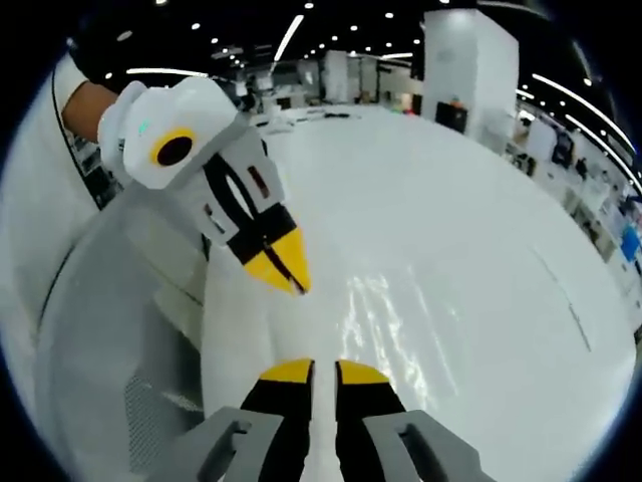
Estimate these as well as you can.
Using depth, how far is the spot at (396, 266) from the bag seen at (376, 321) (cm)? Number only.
8.5
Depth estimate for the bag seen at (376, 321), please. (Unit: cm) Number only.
21.4
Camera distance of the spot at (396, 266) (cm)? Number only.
26.4
